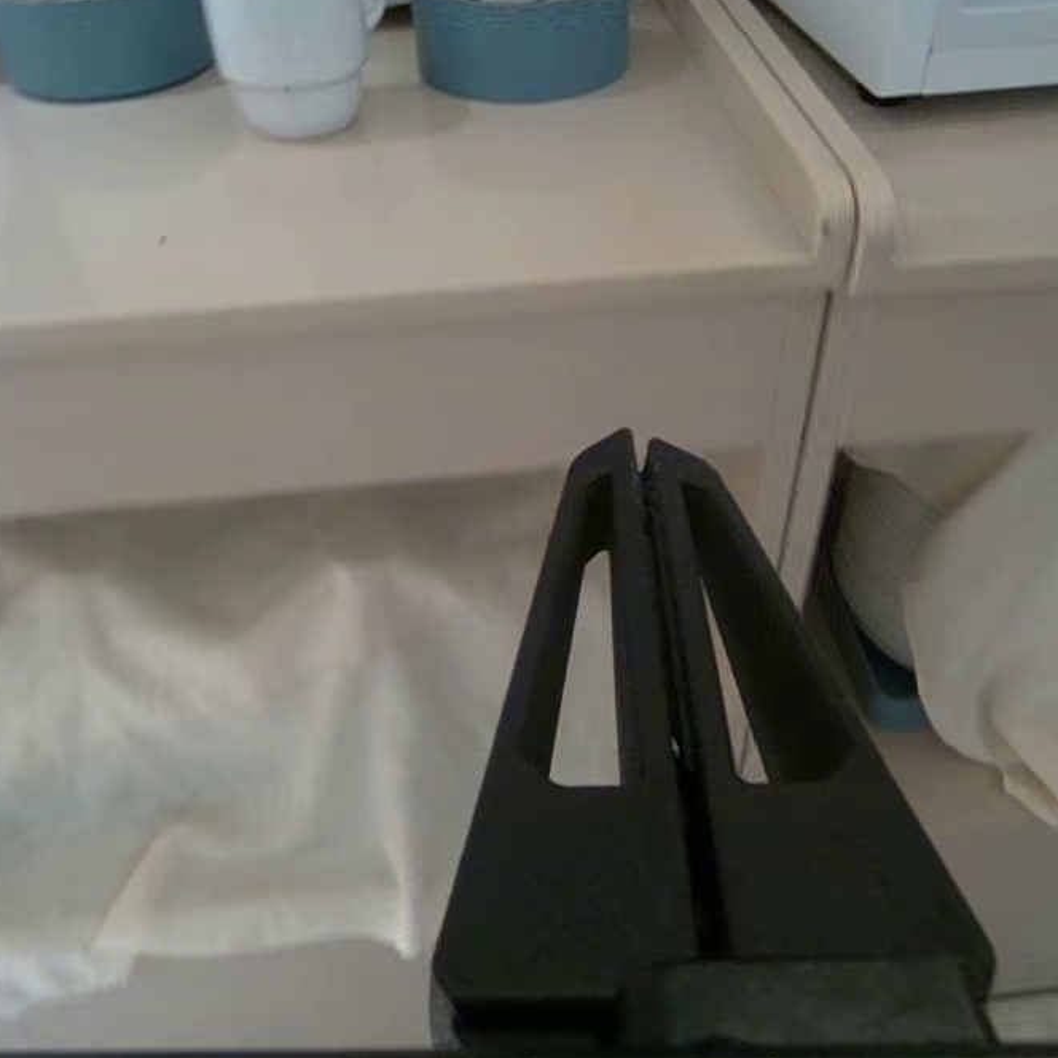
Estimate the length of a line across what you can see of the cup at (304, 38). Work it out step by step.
True size ≈ 7.5 cm
Edge pixels: (214, 52), (372, 28)
Apparent size = sqrt((372 - 214)^2 + (52 - 28)^2) = 160 px
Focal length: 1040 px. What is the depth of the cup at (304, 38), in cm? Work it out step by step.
Depth = focal length * true size / apparent size = 1040 * 7.5 / 160 = 48.8 cm
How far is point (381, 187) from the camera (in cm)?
47.2
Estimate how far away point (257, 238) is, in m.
0.439
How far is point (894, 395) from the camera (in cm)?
48.0
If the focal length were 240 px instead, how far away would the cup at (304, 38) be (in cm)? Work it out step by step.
Depth = focal length * true size / apparent size = 240 * 7.5 / 160 = 11.2 cm
